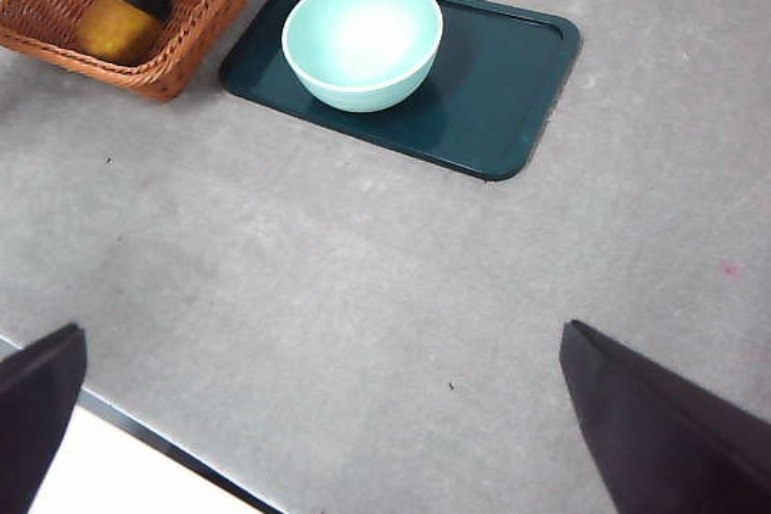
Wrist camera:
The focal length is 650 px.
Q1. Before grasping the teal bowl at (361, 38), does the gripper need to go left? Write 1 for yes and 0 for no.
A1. 0

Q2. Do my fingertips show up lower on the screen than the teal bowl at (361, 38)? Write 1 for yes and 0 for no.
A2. 1.

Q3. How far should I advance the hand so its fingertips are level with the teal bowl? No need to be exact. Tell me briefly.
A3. Approx. 435 millimetres.

